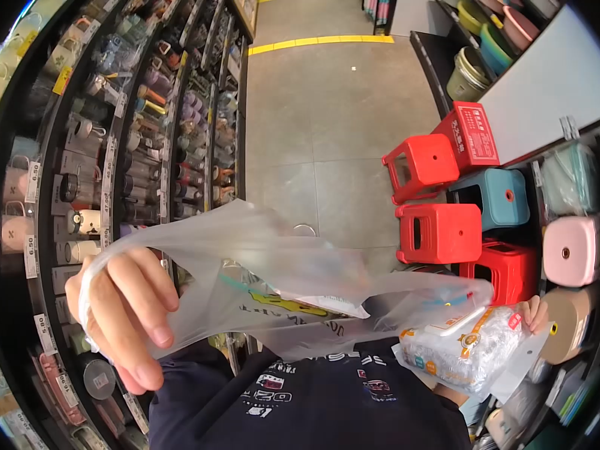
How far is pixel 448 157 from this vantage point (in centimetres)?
104.5

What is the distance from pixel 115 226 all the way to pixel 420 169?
53.05 inches

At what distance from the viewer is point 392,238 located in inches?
59.78

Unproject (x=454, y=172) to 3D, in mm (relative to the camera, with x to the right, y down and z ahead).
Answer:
(857, -302, 1052)

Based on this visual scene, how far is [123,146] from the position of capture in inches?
21.00

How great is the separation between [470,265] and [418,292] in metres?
1.12

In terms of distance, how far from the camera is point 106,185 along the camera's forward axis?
472mm

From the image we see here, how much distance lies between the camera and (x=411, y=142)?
1.07m

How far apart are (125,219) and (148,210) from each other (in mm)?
143

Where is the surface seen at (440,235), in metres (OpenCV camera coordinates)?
(0.638, 0.042, 0.904)

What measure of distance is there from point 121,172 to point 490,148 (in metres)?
1.65

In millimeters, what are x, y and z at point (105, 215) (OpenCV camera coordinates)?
(-536, -32, 469)

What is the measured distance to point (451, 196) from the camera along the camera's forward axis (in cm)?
137.2

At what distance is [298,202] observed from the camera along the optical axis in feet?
5.19

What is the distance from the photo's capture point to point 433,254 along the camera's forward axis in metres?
0.95

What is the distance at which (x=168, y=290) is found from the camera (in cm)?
10.1
